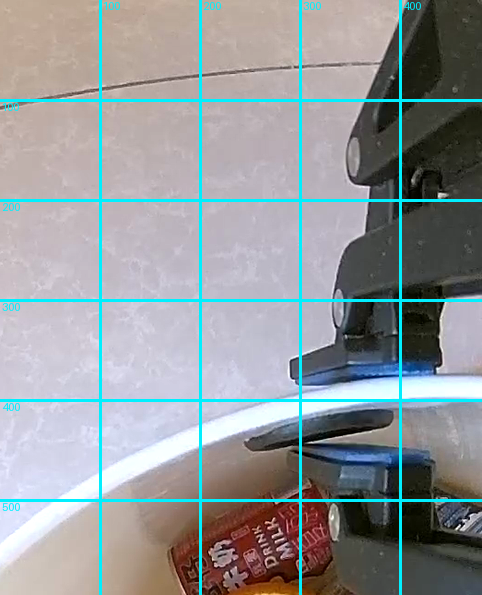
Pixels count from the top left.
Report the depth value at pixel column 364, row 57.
15.4 inches

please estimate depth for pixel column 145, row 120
15.3 inches

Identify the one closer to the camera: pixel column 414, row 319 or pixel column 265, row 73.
pixel column 414, row 319

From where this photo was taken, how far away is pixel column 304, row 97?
15.2 inches

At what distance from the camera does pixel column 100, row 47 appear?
15.9 inches

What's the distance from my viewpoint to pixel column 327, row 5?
15.8 inches

